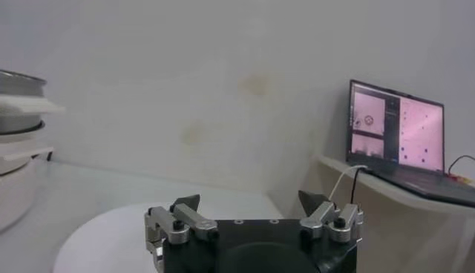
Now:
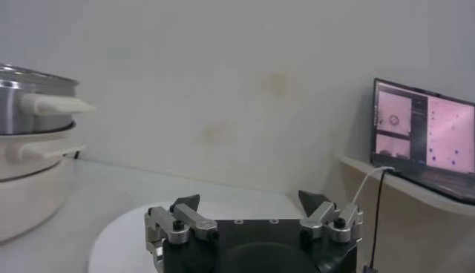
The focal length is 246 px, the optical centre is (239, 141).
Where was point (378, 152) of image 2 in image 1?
[353, 151]
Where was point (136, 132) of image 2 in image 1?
[113, 133]
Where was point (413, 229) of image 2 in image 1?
[388, 225]
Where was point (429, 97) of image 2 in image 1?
[401, 98]
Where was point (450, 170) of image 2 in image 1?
[421, 168]
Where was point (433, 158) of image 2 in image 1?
[405, 156]
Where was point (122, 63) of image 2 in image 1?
[97, 62]
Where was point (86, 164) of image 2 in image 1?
[58, 166]
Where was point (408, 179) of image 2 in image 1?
[380, 177]
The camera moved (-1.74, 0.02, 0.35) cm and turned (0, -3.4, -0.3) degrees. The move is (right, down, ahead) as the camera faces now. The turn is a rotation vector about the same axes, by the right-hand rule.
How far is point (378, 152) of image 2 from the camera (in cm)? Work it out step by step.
In image 1: (353, 151)
Lens distortion: small
With the camera's turn undone = (353, 151) rotated by (0, 3.4, 0.3) degrees = (371, 152)
Shift in x = 371 - 378 = -7 px, too small to triangulate
Depth ≈ 67.2 cm
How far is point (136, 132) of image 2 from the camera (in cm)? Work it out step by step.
In image 1: (113, 133)
Lens distortion: small
With the camera's turn undone = (113, 133) rotated by (0, 3.4, 0.3) degrees = (131, 133)
Shift in x = 131 - 136 = -5 px, too small to triangulate
Depth ≈ 67.5 cm
